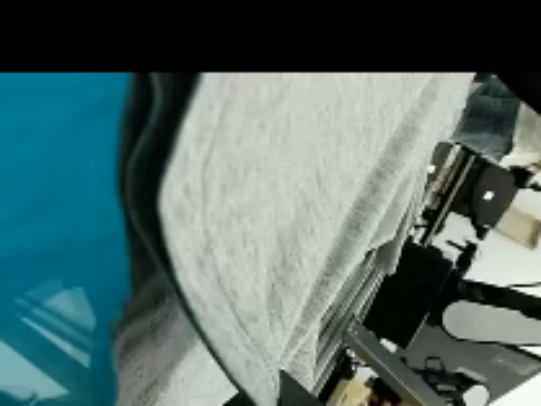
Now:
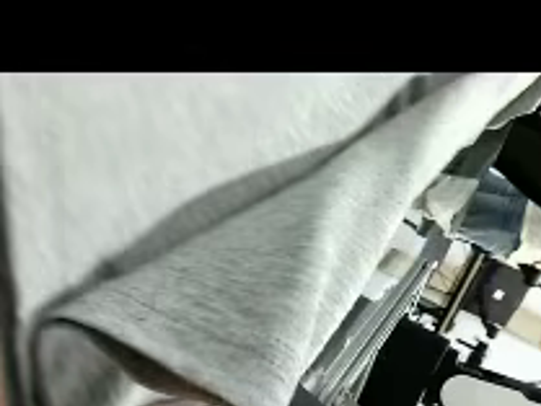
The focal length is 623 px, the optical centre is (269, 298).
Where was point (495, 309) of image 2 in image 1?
[485, 210]
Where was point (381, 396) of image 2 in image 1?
[385, 318]
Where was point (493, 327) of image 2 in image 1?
[482, 228]
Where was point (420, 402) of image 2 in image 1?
[422, 323]
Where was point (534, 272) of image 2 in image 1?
[525, 174]
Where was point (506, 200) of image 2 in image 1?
[498, 102]
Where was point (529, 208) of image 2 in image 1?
[522, 110]
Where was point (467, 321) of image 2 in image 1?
[456, 223]
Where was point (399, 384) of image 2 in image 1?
[404, 308]
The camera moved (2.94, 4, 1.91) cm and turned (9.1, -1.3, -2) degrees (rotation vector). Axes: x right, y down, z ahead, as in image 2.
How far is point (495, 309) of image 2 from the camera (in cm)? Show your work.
Match in image 1: (485, 210)
Lens distortion: small
Corrected for the turn = (485, 210) rotated by (-9.1, 1.3, 2) degrees = (500, 317)
Parallax in y = 317 - 309 = 8 px, too small to triangulate
Depth by eye ~ 315.5 cm
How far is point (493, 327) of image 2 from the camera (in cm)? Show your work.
Match in image 1: (482, 228)
Lens distortion: small
Corrected for the turn = (482, 228) rotated by (-9.1, 1.3, 2) degrees = (498, 335)
Parallax in y = 335 - 327 = 8 px, too small to triangulate
Depth by eye ~ 324.0 cm
